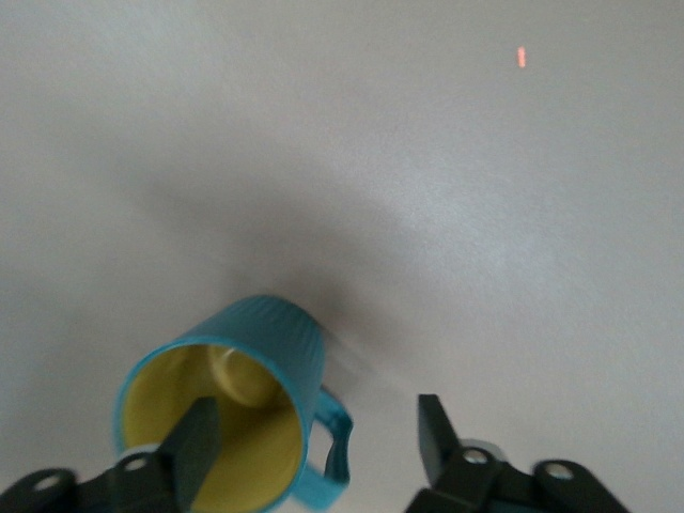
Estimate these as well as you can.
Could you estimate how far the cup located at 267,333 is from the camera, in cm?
18.7 cm.

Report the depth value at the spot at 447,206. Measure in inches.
9.4 in.

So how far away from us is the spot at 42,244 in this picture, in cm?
25.7 cm.

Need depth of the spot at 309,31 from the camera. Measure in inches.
9.2 in.

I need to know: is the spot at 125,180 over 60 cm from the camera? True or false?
False.

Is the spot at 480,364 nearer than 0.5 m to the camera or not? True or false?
True.

